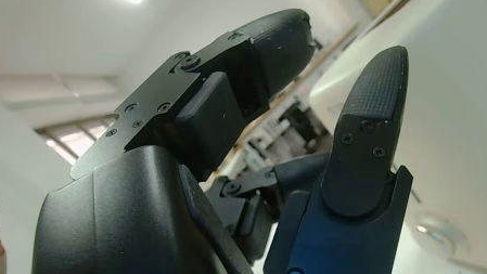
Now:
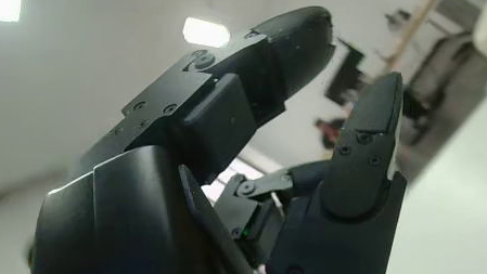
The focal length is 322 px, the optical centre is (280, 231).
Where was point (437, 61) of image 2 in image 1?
hidden
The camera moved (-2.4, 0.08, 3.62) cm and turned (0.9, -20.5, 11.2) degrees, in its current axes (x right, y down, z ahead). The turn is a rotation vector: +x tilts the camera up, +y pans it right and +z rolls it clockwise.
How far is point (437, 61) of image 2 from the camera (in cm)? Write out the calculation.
Same point in image 1: hidden, so can't triangulate
Depth ≈ 282.6 cm
